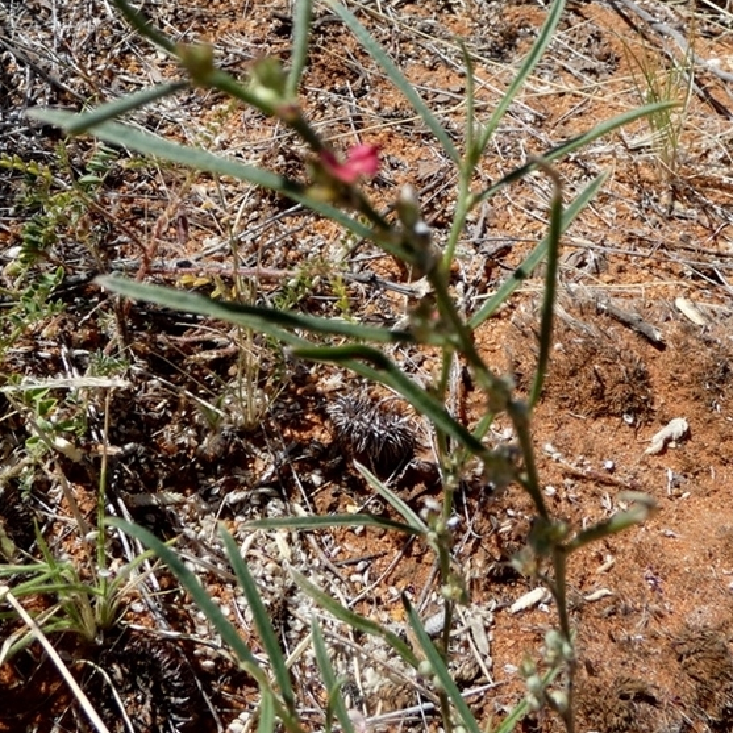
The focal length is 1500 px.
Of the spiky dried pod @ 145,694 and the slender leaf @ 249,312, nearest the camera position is the slender leaf.
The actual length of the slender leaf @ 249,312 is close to 4.9 centimeters.
